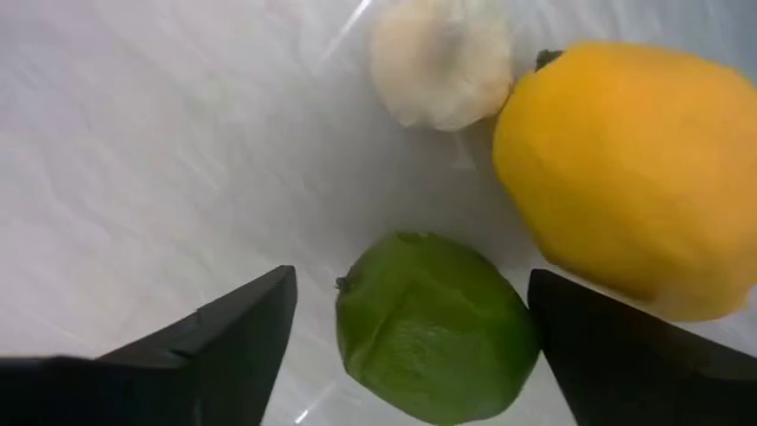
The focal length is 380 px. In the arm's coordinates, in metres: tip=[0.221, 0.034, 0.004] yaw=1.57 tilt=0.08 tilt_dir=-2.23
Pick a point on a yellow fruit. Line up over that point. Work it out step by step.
Yellow fruit: pixel (627, 135)
Where the gripper would land: (417, 279)
Gap right in the picture: about 0.032 m
Gap up in the picture: about 0.044 m
Picture right, in the arm's axes = (cos(yaw), sin(yaw)) = (cos(1.57), sin(1.57)) = (0.001, 1.000)
Picture up, in the arm's axes = (-sin(yaw), cos(yaw)) = (-1.000, 0.001)
Move = gap right * picture right + gap up * picture up = 0.032 * (0.001, 1.000) + 0.044 * (-1.000, 0.001) = (-0.044, 0.032) m
Target = tip + move = (0.221, 0.034) + (-0.044, 0.032) = (0.177, 0.066) m
Distance to move = sqrt((-0.044)^2 + 0.032^2) = 0.054 m
Already lined up (within 0.02 m)? 0.054 >= 0.02, so no
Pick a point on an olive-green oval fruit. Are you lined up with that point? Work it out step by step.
Olive-green oval fruit: pixel (438, 330)
Where the gripper would land: (417, 279)
Gap right in the picture: about 0.004 m
Gap up in the picture: about 0.001 m
Picture right, in the arm's axes = (cos(yaw), sin(yaw)) = (cos(1.57), sin(1.57)) = (0.001, 1.000)
Picture up, in the arm's axes = (-sin(yaw), cos(yaw)) = (-1.000, 0.001)
Move = gap right * picture right + gap up * picture up = 0.004 * (0.001, 1.000) + 0.001 * (-1.000, 0.001) = (-0.001, 0.004) m
Target = tip + move = (0.221, 0.034) + (-0.001, 0.004) = (0.220, 0.038) m
Distance to move = sqrt((-0.001)^2 + 0.004^2) = 0.004 m
Lined up (within 0.02 m)? 0.004 < 0.02, so yes
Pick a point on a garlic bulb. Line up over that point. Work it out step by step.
Garlic bulb: pixel (440, 39)
Where the gripper would land: (417, 279)
Gap right in the picture: about 0.002 m
Gap up in the picture: about 0.061 m
Picture right, in the arm's axes = (cos(yaw), sin(yaw)) = (cos(1.57), sin(1.57)) = (0.001, 1.000)
Picture up, in the arm's axes = (-sin(yaw), cos(yaw)) = (-1.000, 0.001)
Move = gap right * picture right + gap up * picture up = 0.002 * (0.001, 1.000) + 0.061 * (-1.000, 0.001) = (-0.061, 0.002) m
Target = tip + move = (0.221, 0.034) + (-0.061, 0.002) = (0.160, 0.036) m
Distance to move = sqrt((-0.061)^2 + 0.002^2) = 0.061 m
Already lined up (within 0.02 m)? 0.061 >= 0.02, so no
